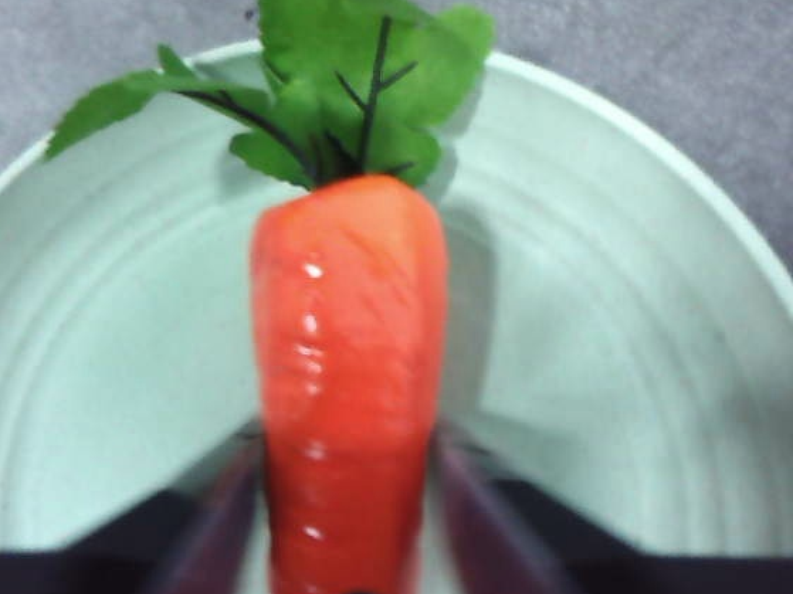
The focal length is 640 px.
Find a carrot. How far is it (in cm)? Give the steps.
Position in the image: (349, 255)
Endpoints: (346, 181), (359, 590)
Span in the image = √((359 − 346)² + (590 − 181)²) = 409 px
Actual span ≈ 7.3 cm
Depth = focal length × actual span ÷ span in the image = 640 × 7.3 ÷ 409 = 11.4 cm
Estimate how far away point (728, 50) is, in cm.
14.4
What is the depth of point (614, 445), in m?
0.131
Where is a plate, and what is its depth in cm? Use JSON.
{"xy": [70, 362], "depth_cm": 15.9}
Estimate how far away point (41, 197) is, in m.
0.153
